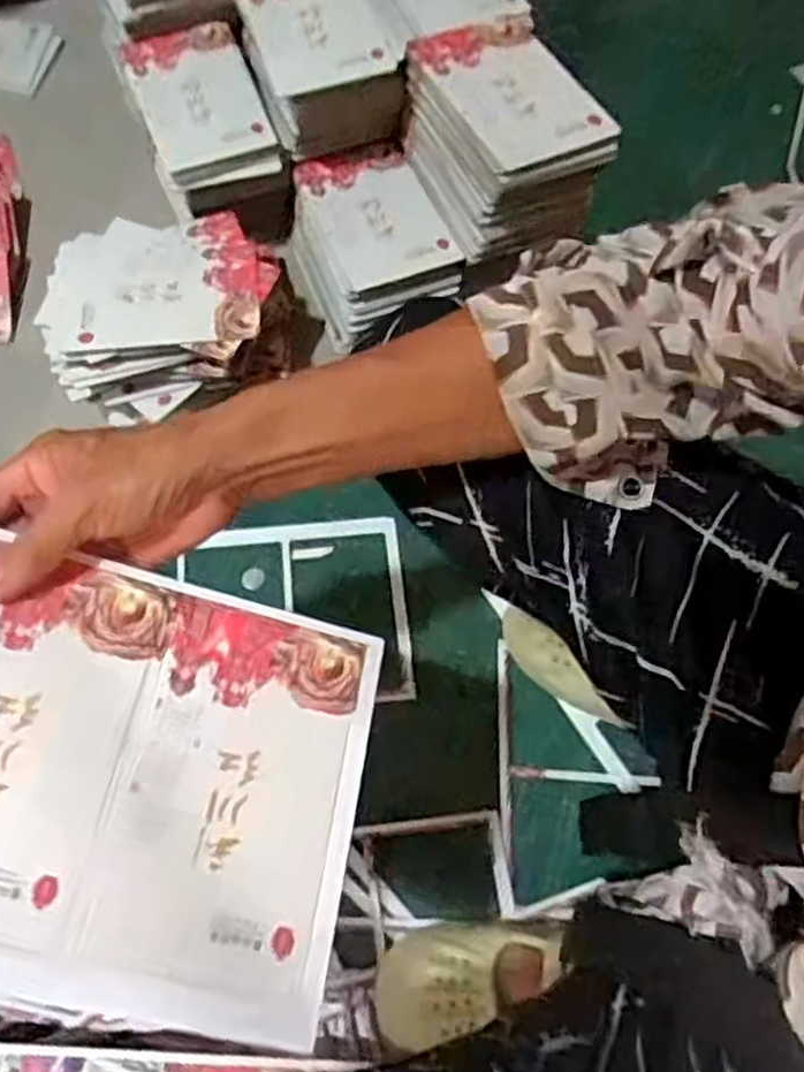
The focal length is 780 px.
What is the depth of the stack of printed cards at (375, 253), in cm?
62.4
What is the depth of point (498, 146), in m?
0.520
